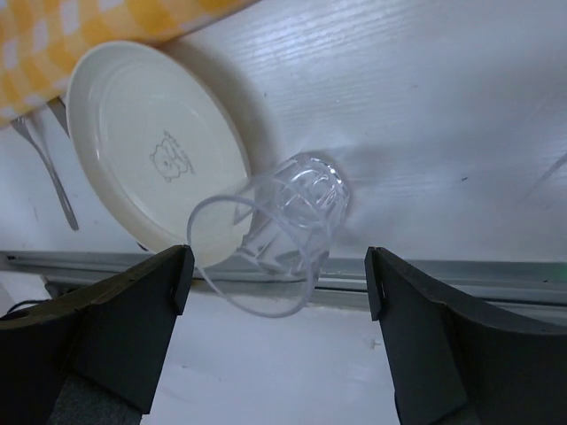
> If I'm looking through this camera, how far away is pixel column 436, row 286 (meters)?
I'd say 0.10 meters.
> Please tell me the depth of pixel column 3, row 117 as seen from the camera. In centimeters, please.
Maybe 36 centimeters.
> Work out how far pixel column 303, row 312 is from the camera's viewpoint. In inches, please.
Roughly 13 inches from the viewpoint.
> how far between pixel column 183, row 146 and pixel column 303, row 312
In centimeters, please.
They're about 19 centimeters apart.
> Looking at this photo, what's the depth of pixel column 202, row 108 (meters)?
Roughly 0.27 meters.
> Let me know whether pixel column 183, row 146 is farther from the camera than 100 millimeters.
Yes
